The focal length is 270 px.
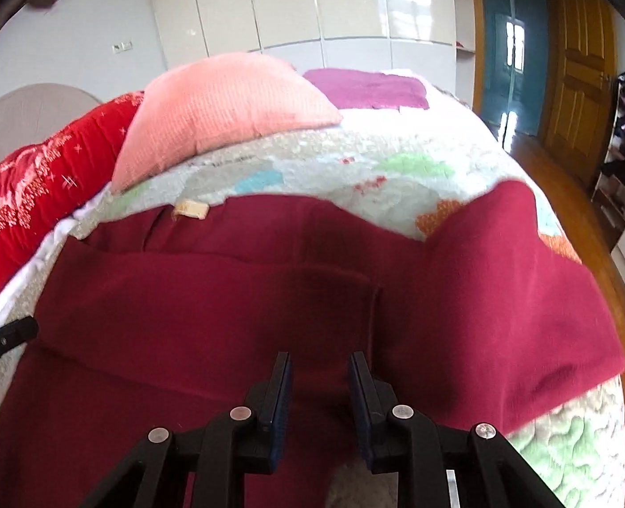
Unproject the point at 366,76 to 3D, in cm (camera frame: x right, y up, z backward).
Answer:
(15.1, 52.6, -66.8)

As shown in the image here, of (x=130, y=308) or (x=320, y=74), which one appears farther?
(x=320, y=74)

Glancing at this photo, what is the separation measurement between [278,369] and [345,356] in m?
0.048

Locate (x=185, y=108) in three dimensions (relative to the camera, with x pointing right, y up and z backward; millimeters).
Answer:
(-207, 249, -373)

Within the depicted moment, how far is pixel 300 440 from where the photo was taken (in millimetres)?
107

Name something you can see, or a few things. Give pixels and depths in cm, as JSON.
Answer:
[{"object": "purple cloth", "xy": [367, 88], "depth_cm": 57.2}]

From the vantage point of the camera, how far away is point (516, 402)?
0.090m

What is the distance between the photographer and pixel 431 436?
5.8 cm

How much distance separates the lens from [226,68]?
0.401m

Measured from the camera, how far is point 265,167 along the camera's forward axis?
34.1 cm

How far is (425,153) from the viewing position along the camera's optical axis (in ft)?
1.037

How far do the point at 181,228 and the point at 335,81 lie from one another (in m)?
0.602

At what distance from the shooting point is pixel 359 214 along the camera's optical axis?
0.761 feet

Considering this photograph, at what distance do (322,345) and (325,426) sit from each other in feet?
0.140

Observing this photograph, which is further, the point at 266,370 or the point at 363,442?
the point at 266,370

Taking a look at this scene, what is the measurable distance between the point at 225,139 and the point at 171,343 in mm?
374

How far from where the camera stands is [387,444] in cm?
6.2

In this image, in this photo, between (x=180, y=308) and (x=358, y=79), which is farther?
(x=358, y=79)
